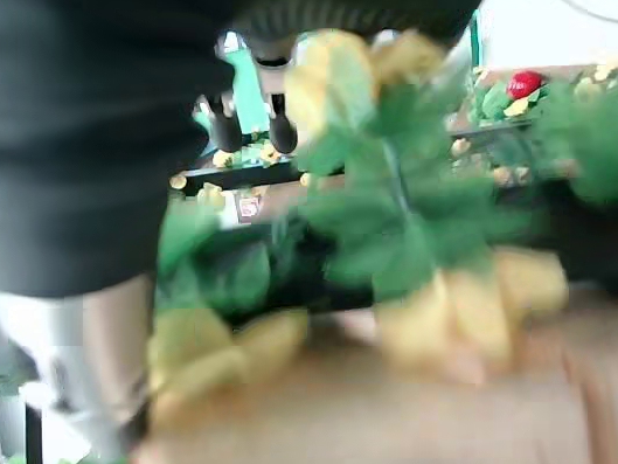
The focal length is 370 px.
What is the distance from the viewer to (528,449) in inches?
3.68

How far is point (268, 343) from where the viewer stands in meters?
0.11

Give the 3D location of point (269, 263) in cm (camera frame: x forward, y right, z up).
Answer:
(13.0, -1.4, -1.1)

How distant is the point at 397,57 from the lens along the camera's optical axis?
0.445 ft

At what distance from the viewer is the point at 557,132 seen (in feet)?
0.51

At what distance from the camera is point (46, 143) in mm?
48

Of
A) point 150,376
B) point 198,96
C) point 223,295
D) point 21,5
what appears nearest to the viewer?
point 21,5

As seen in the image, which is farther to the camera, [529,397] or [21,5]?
[529,397]

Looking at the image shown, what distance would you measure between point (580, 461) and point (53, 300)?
122mm

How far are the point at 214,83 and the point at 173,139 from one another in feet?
0.04

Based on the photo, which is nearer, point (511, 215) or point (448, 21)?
point (448, 21)

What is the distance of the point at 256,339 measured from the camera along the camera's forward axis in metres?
0.11

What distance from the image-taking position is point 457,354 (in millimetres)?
104

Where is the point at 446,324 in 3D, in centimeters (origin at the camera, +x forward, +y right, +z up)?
(10.4, 3.8, -2.5)

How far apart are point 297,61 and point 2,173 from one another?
119 millimetres

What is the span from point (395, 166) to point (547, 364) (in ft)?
0.26

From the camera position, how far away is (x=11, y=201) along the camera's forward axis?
5.2cm

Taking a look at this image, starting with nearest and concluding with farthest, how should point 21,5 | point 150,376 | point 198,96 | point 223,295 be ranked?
1. point 21,5
2. point 198,96
3. point 150,376
4. point 223,295

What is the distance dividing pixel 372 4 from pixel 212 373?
0.10 meters

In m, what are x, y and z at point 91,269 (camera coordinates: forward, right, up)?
(0.062, -0.038, -0.006)

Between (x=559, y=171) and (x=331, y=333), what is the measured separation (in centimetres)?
11.6

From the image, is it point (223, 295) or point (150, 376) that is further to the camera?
point (223, 295)

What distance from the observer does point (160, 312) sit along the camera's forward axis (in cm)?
11.2
